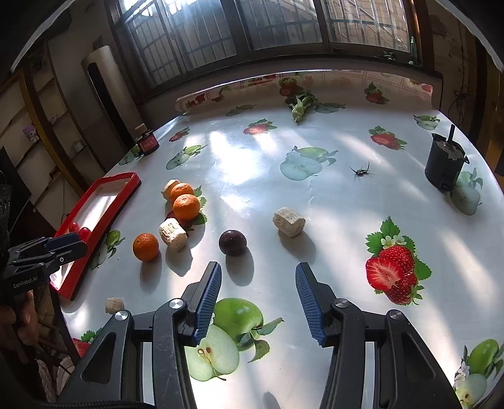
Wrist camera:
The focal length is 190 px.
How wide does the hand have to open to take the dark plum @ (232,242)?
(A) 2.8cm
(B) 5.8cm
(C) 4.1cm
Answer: (A) 2.8cm
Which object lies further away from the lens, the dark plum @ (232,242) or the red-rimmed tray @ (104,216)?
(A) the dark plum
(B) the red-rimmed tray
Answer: (B) the red-rimmed tray
